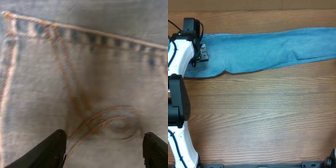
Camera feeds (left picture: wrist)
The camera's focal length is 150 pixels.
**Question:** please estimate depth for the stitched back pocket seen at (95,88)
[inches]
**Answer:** around 4.0 in

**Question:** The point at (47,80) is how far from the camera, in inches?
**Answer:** around 4.2 in

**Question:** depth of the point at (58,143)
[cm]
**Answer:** around 8.4 cm

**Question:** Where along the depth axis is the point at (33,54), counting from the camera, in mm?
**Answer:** around 107 mm

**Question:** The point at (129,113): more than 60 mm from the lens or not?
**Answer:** yes

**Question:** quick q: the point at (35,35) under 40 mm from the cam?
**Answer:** no

